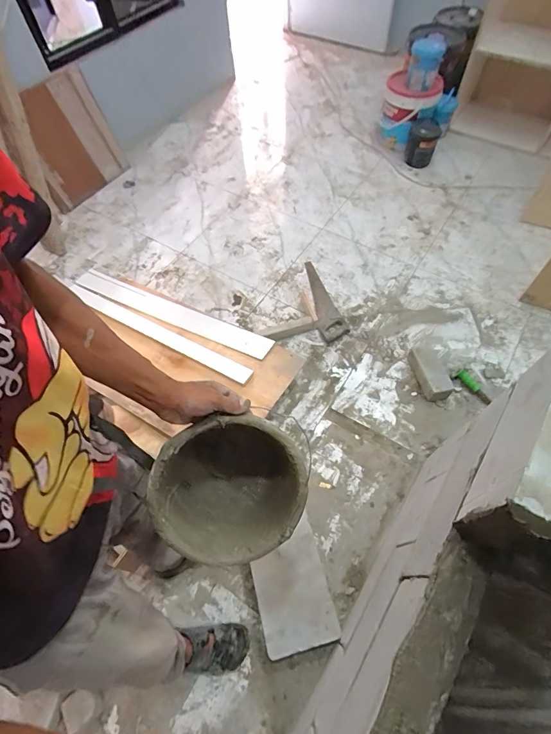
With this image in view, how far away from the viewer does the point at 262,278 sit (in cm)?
166.4

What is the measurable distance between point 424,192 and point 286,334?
1.102 metres

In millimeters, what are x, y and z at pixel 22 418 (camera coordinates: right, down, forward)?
(-206, 42, 304)

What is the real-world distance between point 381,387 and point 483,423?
0.566 meters

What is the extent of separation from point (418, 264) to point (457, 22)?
143.4 centimetres

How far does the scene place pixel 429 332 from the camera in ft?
4.928

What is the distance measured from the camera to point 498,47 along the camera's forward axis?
1.840 meters

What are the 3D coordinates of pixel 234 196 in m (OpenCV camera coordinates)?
(-0.209, -0.863, 1.886)

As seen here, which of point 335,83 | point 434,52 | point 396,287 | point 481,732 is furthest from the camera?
point 335,83

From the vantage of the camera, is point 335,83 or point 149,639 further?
point 335,83

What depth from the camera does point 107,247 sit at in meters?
1.745

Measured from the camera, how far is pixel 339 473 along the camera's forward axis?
125.2 centimetres

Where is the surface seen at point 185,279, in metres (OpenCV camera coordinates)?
(-0.403, -0.391, 1.669)

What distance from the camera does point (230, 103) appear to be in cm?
224.2

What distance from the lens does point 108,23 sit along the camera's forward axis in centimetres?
189.9

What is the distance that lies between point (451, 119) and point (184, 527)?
243.1 cm

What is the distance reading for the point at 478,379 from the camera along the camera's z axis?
138.9 cm

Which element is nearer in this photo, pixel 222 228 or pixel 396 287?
pixel 396 287

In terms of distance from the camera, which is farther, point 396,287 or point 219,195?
point 219,195

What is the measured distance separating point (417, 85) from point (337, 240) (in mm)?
983

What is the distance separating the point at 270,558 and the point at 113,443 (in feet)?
2.283

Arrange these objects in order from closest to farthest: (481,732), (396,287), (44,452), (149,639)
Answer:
(44,452) < (149,639) < (481,732) < (396,287)

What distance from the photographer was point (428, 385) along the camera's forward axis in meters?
1.311
